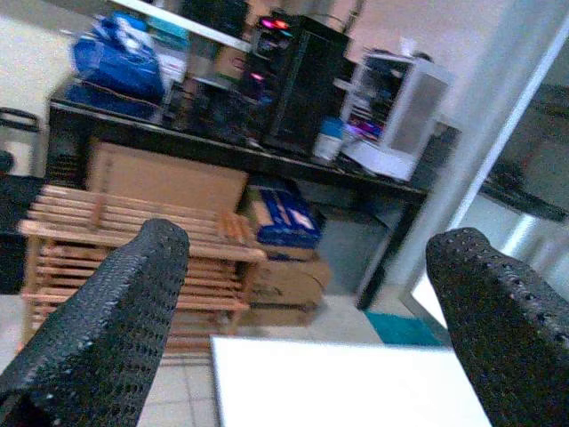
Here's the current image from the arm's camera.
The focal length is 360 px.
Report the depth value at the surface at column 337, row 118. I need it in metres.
Approx. 1.233m.

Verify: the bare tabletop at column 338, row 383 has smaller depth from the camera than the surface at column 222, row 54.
Yes.

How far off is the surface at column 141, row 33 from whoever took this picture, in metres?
Approx. 1.100m.

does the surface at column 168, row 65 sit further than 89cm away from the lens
Yes.

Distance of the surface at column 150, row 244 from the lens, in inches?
Approx. 3.2in.

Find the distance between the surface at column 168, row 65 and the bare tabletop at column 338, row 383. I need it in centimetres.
Approx. 115.2cm.

